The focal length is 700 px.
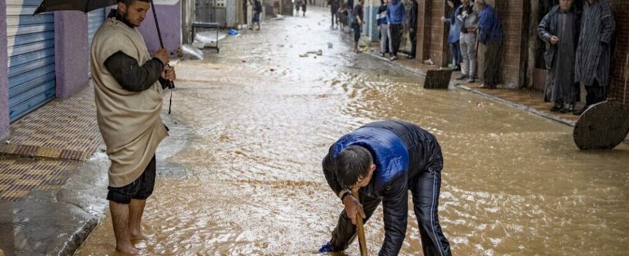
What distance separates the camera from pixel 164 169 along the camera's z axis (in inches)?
263

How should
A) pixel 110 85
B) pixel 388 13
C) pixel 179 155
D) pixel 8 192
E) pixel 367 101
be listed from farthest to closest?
pixel 388 13 → pixel 367 101 → pixel 179 155 → pixel 8 192 → pixel 110 85

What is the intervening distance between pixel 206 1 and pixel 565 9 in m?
23.1

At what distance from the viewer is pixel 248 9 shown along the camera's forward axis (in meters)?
37.3

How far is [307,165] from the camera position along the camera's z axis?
275 inches

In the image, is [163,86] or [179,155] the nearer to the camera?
[163,86]

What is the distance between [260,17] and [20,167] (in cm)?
3349

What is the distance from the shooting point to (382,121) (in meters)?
3.85

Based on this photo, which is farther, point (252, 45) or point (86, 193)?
point (252, 45)

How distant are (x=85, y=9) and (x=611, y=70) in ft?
25.3

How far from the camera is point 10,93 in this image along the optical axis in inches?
327

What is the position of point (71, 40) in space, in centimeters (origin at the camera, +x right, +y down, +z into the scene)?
(-383, -138, 1098)

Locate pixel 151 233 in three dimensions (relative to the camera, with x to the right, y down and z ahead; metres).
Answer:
(-1.16, 0.75, 4.95)

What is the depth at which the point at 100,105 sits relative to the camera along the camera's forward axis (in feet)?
13.8

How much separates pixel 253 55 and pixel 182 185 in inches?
563

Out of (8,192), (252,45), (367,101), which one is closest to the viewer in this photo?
(8,192)

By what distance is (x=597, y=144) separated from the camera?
7856 mm

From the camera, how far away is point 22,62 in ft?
29.4

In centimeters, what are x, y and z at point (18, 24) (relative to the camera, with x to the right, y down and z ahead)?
(-373, -131, 882)

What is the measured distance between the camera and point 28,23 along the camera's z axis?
9.19 meters

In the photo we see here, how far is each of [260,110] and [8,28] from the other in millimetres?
3644

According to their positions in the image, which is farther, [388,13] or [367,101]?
[388,13]

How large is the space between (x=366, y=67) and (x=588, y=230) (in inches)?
512
